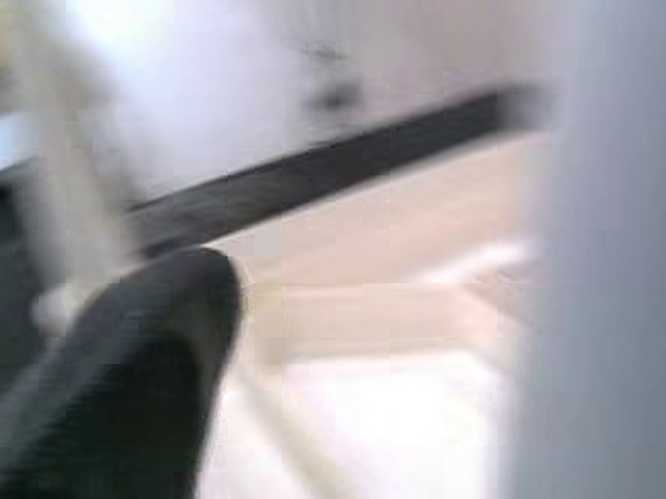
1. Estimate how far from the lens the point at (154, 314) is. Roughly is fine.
0.08 metres
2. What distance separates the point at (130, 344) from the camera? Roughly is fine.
0.07 metres
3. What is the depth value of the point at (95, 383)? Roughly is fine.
0.07 metres
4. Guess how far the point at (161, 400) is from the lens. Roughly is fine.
0.08 metres
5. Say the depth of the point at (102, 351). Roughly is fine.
0.07 metres
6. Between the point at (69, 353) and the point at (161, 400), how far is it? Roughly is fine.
0.01 metres
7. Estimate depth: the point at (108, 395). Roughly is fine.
0.07 metres
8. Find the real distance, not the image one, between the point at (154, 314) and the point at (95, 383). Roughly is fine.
0.01 metres
